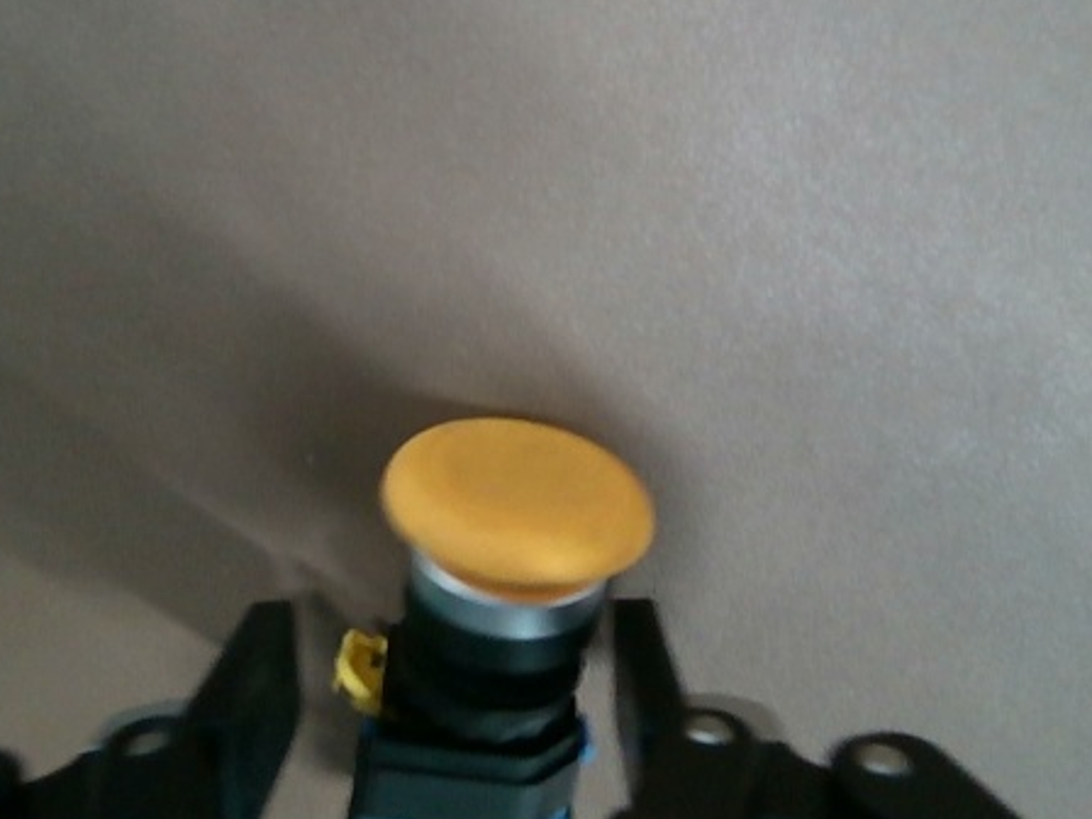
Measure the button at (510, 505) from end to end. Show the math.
Real size ≈ 3.8 cm
Opposite edges: (389, 465), (643, 550)
Apparent size = √((643 − 389)² + (550 − 465)²) = 268 px
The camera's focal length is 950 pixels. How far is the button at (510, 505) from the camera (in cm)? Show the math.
Depth = focal length × real size ÷ apparent size = 950 × 3.8 ÷ 268 = 13.5 cm
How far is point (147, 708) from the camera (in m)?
0.170
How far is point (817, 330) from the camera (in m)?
0.153
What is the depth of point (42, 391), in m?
0.155
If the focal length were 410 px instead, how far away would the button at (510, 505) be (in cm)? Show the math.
Depth = focal length × real size ÷ apparent size = 410 × 3.8 ÷ 268 = 5.8 cm
